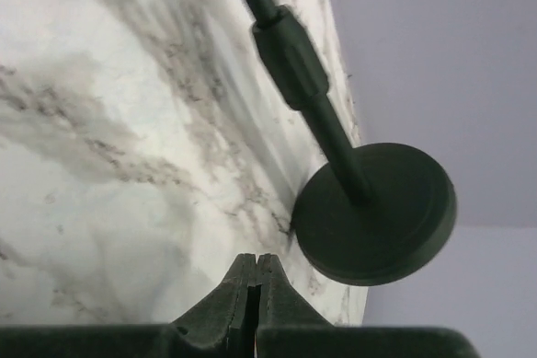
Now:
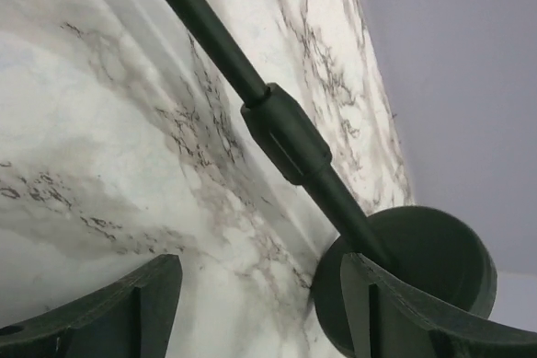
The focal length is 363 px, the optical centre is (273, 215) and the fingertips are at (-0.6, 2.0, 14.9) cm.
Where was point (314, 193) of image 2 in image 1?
[312, 120]
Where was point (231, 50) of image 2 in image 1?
out of view
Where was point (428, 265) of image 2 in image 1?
[403, 198]
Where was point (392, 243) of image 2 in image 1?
[373, 176]
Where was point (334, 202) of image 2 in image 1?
[328, 130]
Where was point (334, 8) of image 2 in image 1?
out of view
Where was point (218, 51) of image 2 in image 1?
out of view
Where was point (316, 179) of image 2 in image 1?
[316, 105]
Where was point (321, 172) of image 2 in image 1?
[321, 98]
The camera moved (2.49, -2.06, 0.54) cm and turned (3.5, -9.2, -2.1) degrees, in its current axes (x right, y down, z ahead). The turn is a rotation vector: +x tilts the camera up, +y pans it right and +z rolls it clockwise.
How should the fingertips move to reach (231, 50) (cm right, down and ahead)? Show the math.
Same point in image 1: out of view, so can't triangulate
Depth by eye ≈ 13.2 cm
Right of the camera = (x − centre x) × depth / focal length = (231 − 273) × 13.2 / 363 = -1.5 cm
Down from the camera = (y − centre y) × depth / focal length = (50 − 215) × 13.2 / 363 = -6.0 cm
Offset = (right, down, depth) − fingertips = (-1.5, -6.0, 13.2) − (-0.6, 2.0, 14.9) = (-0.9, -8.0, -1.7) cm
Between the fingers? no
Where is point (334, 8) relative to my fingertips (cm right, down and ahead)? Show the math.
Same point in image 1: out of view, so can't triangulate
Depth by eye ≈ 27.9 cm
Right of the camera ≈ 4.7 cm
Down from the camera ≈ -16.1 cm
Offset = (right, down, depth) − fingertips = (4.7, -16.1, 27.9) − (-0.6, 2.0, 14.9) = (5.3, -18.1, 13.0) cm
Between the fingers? no
